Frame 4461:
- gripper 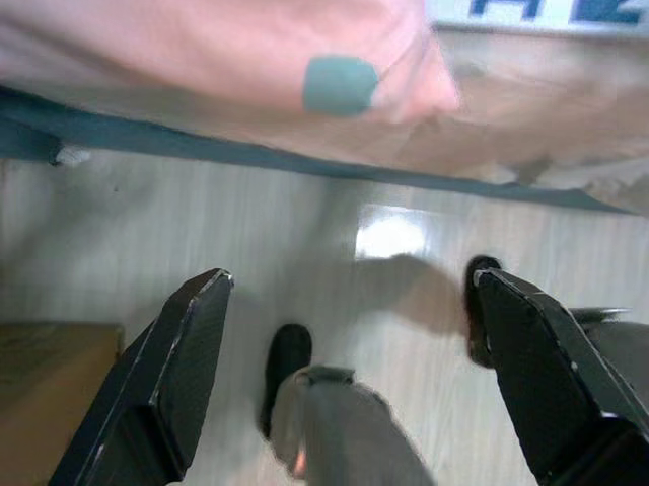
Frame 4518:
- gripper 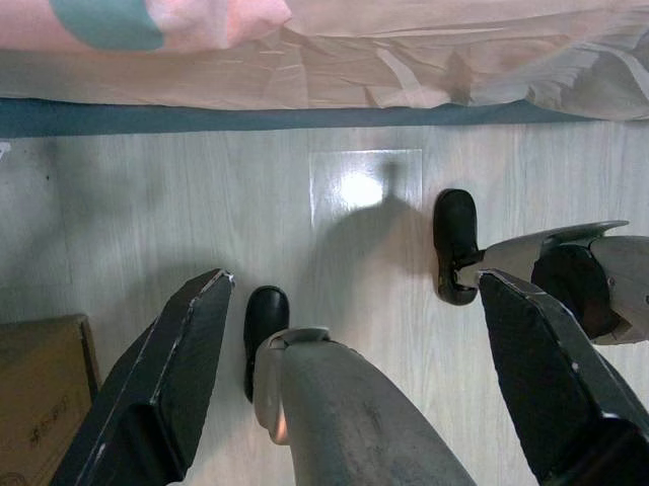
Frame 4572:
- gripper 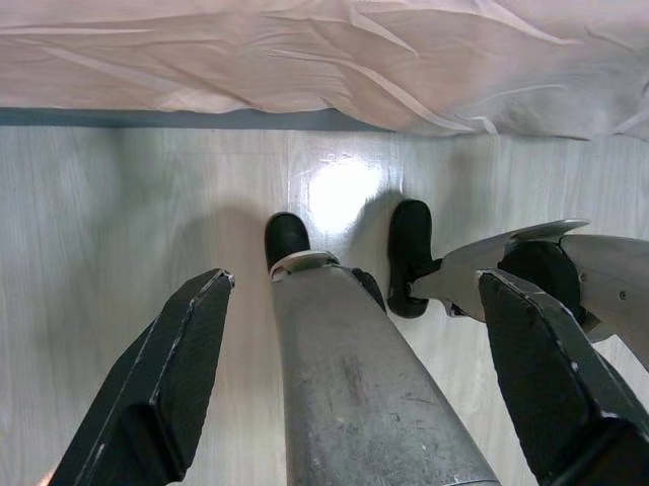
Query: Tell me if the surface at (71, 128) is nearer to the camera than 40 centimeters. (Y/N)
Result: N
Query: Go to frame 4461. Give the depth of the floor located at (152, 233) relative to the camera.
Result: 64.3 centimeters
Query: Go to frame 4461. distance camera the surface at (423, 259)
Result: 71.5 centimeters
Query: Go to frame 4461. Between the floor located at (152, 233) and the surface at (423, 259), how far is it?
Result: 44.7 centimeters
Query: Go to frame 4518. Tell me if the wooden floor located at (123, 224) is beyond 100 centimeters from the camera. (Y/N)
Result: N
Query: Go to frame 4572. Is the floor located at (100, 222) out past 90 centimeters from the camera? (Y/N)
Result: N
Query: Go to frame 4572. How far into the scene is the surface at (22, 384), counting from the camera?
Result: 63.3 centimeters
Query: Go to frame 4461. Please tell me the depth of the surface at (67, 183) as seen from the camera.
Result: 63.3 centimeters
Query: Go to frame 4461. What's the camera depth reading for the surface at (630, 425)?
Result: 6.5 centimeters
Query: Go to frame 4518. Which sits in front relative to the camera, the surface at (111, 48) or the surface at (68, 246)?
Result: the surface at (111, 48)
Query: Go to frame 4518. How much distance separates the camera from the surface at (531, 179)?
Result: 72.2 centimeters
